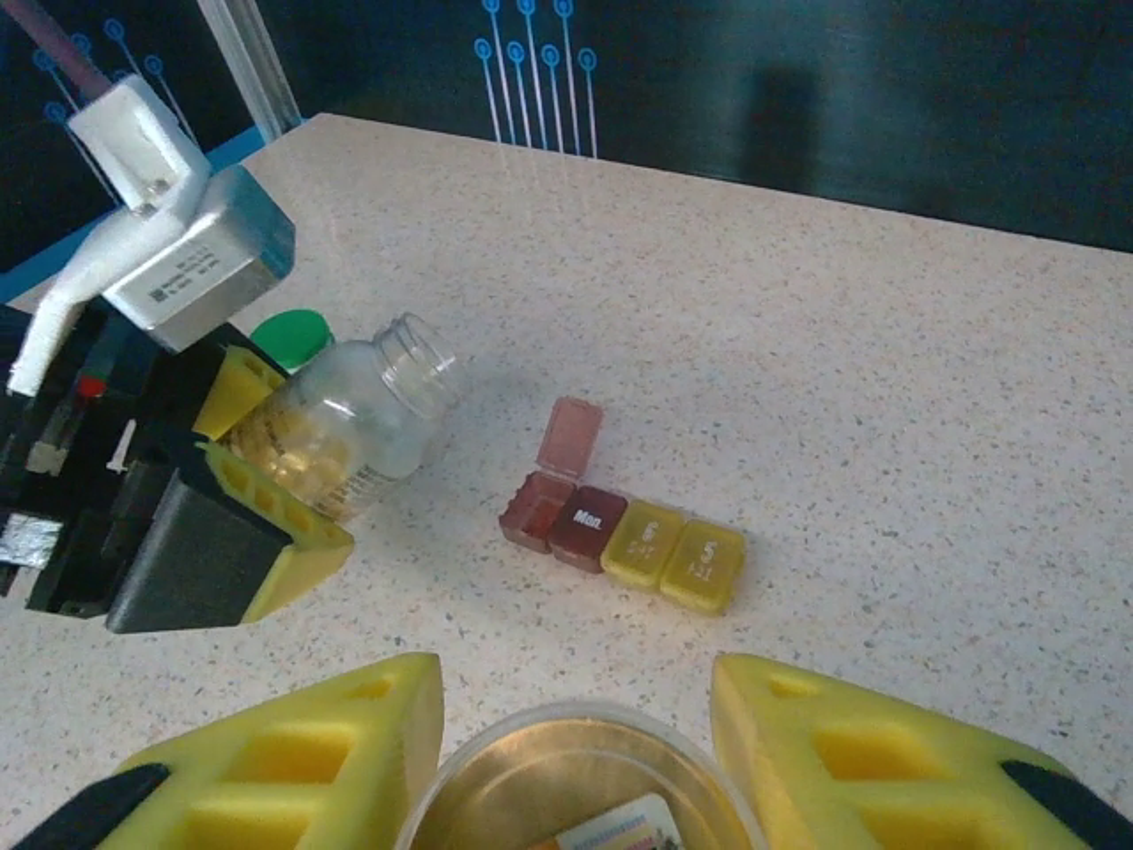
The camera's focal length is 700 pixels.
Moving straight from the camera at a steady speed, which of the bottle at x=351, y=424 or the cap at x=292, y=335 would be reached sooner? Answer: the bottle
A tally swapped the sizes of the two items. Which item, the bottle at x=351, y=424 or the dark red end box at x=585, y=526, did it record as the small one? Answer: the bottle
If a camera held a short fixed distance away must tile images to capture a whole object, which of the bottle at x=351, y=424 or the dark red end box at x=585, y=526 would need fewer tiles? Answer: the dark red end box
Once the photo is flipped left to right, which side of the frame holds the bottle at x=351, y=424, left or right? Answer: right
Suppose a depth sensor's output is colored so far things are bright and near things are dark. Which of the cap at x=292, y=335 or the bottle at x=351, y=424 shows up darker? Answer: the bottle
